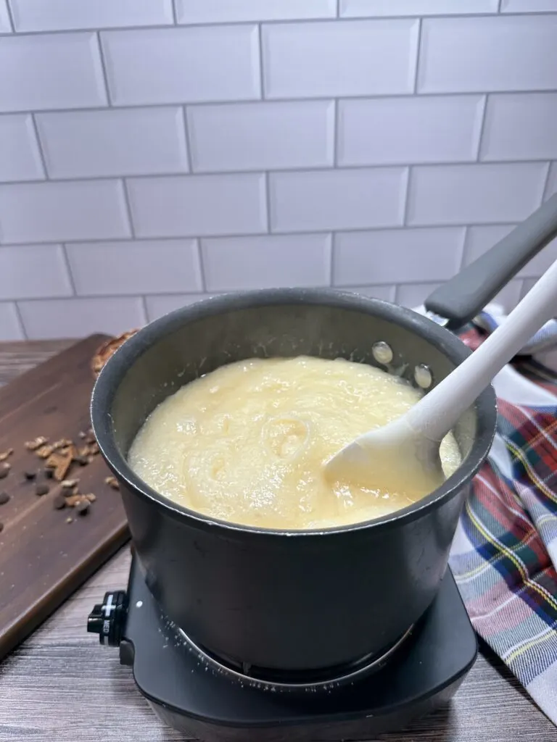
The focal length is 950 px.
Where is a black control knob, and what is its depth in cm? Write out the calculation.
Pixel: (109, 618)
Endpoints: (101, 643), (118, 590)
Size in the image = √((118 − 101)² + (643 − 590)²) = 56 px
True size ≈ 2.6 cm
Depth = focal length × true size / size in the image = 950 × 2.6 / 56 = 44.1 cm
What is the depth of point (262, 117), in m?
0.637
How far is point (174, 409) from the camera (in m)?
0.485
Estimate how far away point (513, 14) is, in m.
0.603
